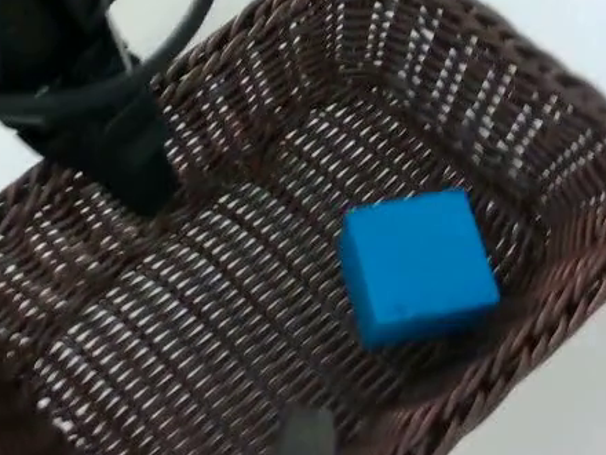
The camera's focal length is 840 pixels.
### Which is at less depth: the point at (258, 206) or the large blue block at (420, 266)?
The large blue block at (420, 266)

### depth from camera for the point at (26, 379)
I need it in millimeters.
Approx. 447 mm

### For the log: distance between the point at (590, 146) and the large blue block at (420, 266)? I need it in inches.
Approx. 4.1 in

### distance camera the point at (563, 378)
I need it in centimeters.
Approx. 47.2 cm

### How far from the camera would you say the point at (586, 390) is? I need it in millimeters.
Approx. 469 mm

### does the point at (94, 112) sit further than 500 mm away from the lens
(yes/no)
No

